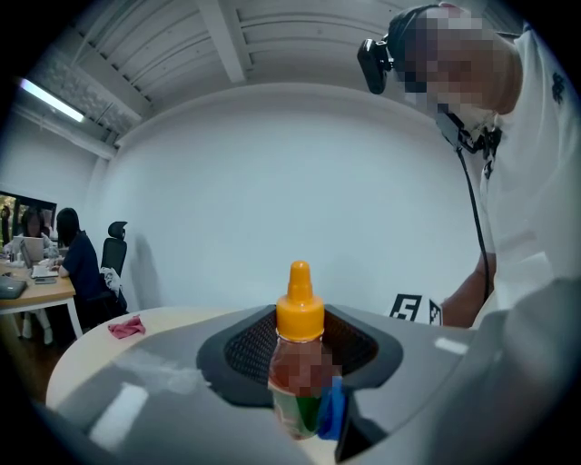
1. the depth at the point at [260, 252] (centimeters)? Answer in JSON.
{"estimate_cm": 88.1}
2. Is the camera more than 200 centimeters away from the point at [357, 160]? Answer in JSON.
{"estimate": false}
3. What depth would a depth sensor at the camera report for the point at [220, 235] (centimeters)? Answer in JSON.
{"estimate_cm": 89.8}
